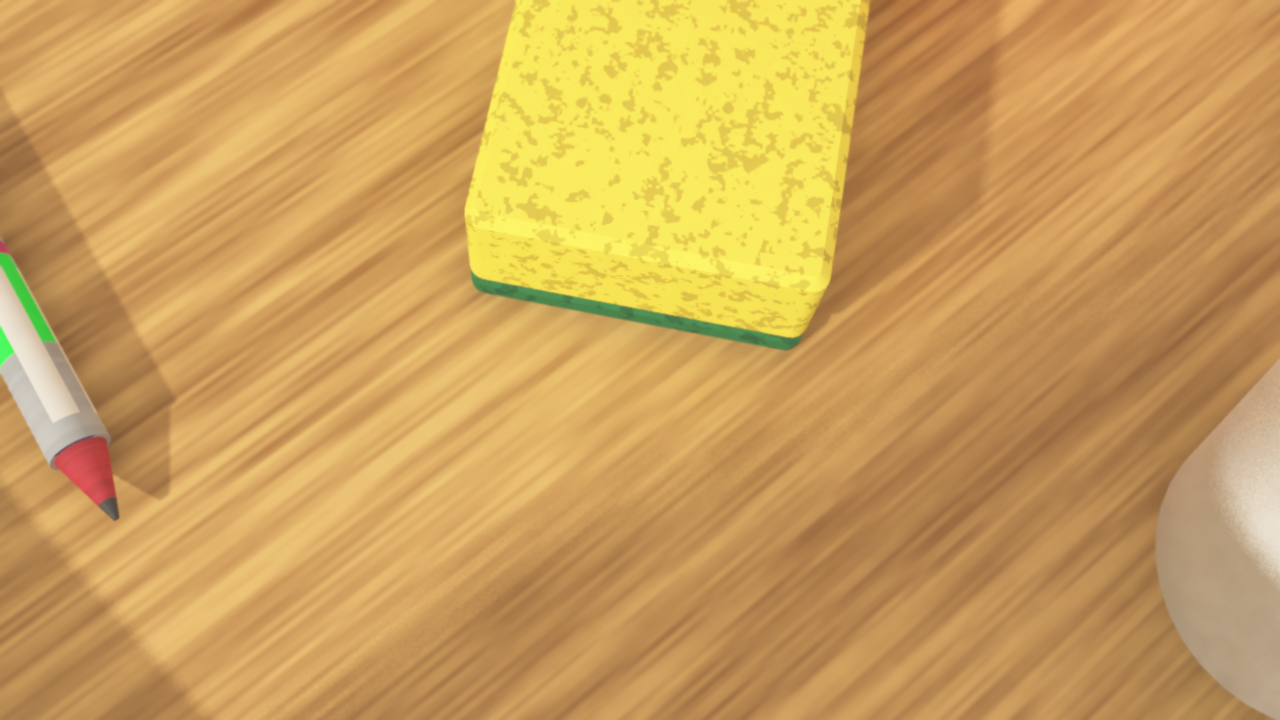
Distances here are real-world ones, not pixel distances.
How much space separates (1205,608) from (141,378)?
19.2cm

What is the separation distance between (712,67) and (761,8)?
0.051 feet

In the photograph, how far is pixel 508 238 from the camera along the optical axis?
0.245 meters

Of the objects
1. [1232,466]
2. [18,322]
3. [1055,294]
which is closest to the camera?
[1232,466]

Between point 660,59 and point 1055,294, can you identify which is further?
point 1055,294

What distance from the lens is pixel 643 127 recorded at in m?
0.249

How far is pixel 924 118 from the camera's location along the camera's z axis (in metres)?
0.291

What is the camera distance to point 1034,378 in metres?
0.273

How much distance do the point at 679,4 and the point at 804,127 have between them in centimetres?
3.3

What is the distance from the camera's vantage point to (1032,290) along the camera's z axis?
279mm

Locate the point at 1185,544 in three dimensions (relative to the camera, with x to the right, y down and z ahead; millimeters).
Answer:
(94, 32, 246)

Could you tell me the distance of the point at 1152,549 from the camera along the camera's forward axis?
26.3cm

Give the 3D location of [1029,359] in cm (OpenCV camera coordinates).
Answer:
(7.5, 0.0, 27.4)

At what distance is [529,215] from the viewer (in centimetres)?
24.2

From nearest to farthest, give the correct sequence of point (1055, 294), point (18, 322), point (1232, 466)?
point (1232, 466) → point (18, 322) → point (1055, 294)

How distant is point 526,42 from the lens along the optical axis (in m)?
0.254

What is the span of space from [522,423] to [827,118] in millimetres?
78

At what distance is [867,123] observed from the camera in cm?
29.0

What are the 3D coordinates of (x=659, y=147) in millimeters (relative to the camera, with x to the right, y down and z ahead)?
(3, -37, 248)

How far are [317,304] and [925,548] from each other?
0.399ft

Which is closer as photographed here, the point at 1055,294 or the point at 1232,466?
the point at 1232,466
